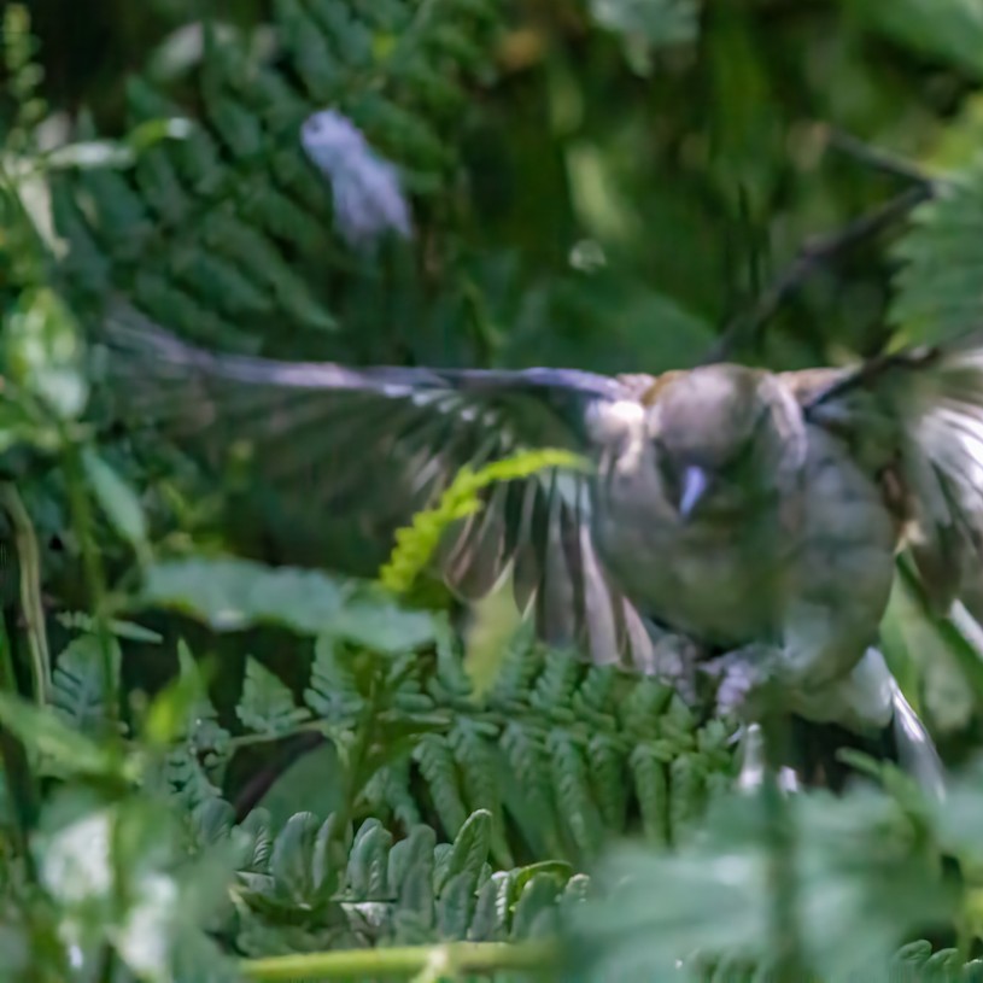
The dark twig located at (812, 265) has a depth from the camera of 58.2cm.
The bird located at (794, 467) has a depth from the camera of 46.1cm.
The spot at pixel (111, 284) has a depth from the camera of 44.6cm.
The spot at pixel (766, 154) has a depth from the camera of 63.3cm.
